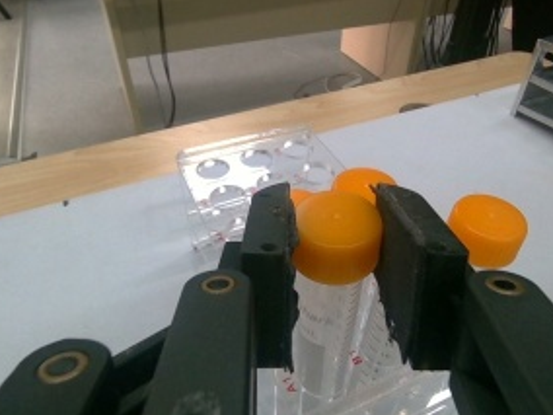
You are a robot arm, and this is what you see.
Which one is more distant from the lens: the spot at pixel (345, 353) or the tube @ (335, 238)?
Answer:
The spot at pixel (345, 353).
I need to know if the spot at pixel (456, 304) is closer than 2.2 inches to the camera. Write 1 for yes and 0 for no.
Answer:
0
Which one's nearer, the spot at pixel (431, 343) or the spot at pixel (47, 160)?
Answer:
The spot at pixel (431, 343).
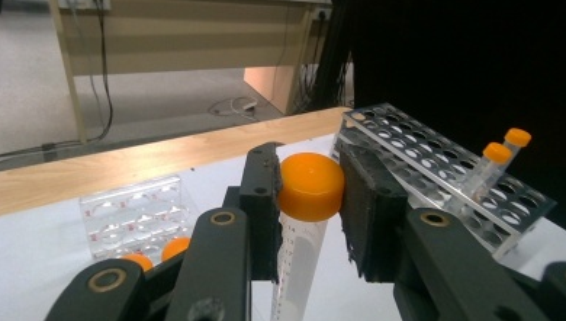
Which one is more distant from the lens: the spot at pixel (309, 22) or the spot at pixel (380, 215)?
Answer:
The spot at pixel (309, 22).
I need to know if the rack @ (135, 215) is closer than 19 inches to the camera. Write 1 for yes and 0 for no.
Answer:
1
Which one's nearer, the spot at pixel (35, 250) or the spot at pixel (328, 196)?
Answer:
The spot at pixel (328, 196).
